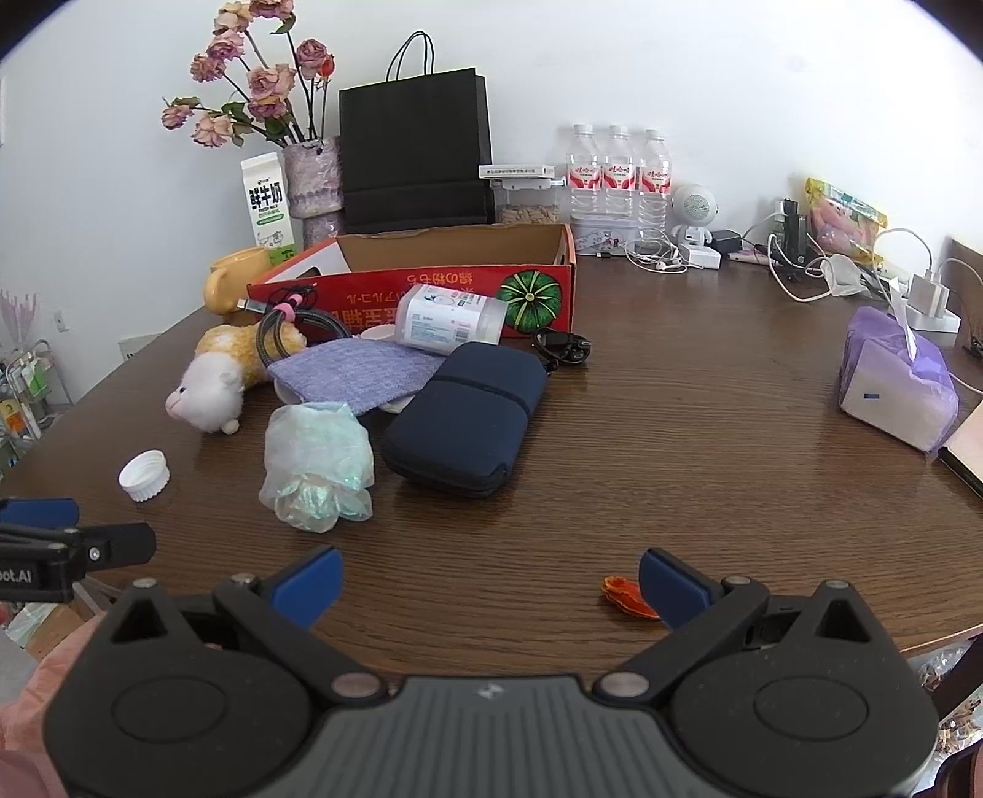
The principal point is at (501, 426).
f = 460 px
Locate the purple tissue pack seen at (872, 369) in 3D relative to the camera. Output x, y, z in centimeters, where the axes are x forward, y left, z up.
(25.6, -28.9, 5.7)
